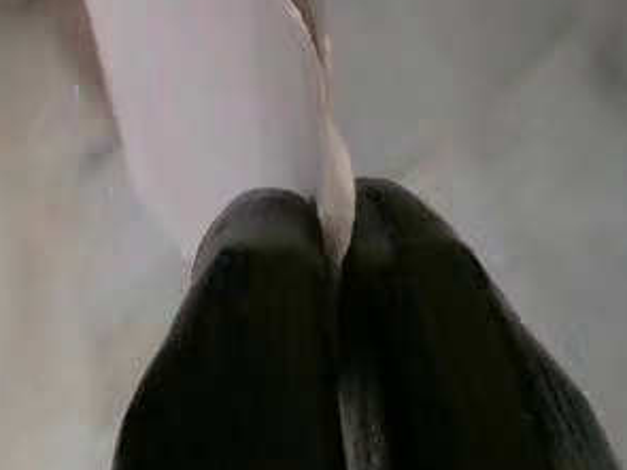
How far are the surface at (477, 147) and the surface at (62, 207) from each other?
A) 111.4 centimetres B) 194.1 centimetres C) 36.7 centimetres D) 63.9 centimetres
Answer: C) 36.7 centimetres
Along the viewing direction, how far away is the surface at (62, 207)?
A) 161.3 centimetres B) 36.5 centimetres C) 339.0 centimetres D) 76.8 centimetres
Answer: D) 76.8 centimetres
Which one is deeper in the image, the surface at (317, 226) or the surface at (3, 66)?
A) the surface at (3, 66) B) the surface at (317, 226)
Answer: A) the surface at (3, 66)
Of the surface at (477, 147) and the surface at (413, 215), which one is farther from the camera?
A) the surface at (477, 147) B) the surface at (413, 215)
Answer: A) the surface at (477, 147)
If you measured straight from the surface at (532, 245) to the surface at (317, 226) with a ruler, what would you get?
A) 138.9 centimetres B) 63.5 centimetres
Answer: B) 63.5 centimetres
